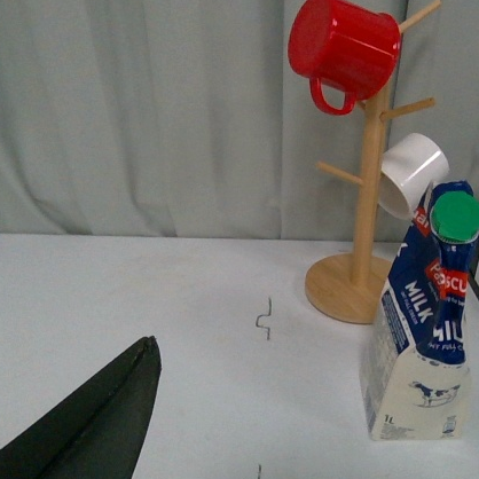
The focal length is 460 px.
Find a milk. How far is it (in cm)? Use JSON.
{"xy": [424, 317], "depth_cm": 32.4}
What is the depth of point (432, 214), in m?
0.286
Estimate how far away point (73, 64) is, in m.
0.483
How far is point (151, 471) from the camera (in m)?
0.348
